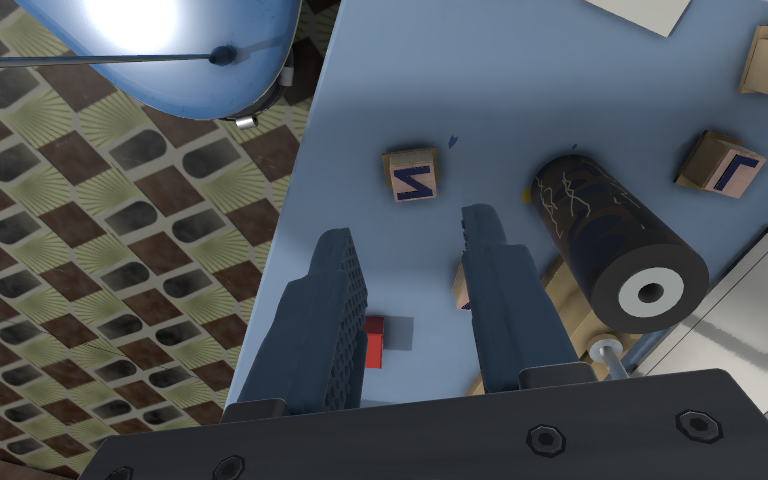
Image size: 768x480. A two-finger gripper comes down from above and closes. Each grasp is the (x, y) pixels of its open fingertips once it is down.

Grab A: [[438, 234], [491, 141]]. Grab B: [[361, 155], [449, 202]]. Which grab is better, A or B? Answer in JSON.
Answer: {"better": "B", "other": "misses"}

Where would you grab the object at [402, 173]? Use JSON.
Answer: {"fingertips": [[406, 130], [415, 205]]}

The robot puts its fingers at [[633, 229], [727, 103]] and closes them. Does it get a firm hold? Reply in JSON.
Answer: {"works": false, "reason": "finger_hits_object"}

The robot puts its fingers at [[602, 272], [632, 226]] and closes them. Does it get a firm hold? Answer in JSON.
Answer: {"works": false, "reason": "too_narrow"}

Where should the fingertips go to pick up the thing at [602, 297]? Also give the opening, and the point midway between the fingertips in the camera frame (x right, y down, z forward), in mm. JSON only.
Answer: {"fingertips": [[551, 291], [688, 204]], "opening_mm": 63, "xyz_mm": [98, 4, 188]}

